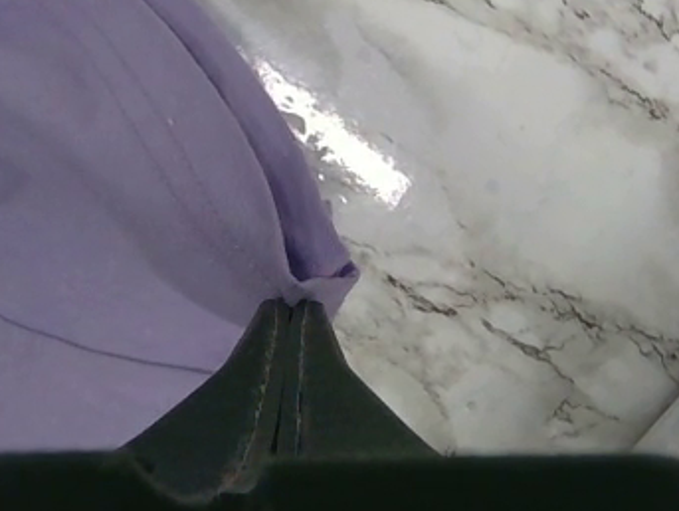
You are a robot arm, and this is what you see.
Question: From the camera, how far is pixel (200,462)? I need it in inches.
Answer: 3.0 inches.

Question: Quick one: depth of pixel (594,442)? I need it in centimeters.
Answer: 31.1 centimeters.

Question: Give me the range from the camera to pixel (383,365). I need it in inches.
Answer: 11.1 inches.

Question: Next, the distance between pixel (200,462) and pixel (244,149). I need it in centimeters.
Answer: 14.5 centimeters.

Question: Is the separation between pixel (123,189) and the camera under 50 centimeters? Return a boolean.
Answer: True

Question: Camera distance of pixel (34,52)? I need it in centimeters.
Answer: 21.3 centimeters.

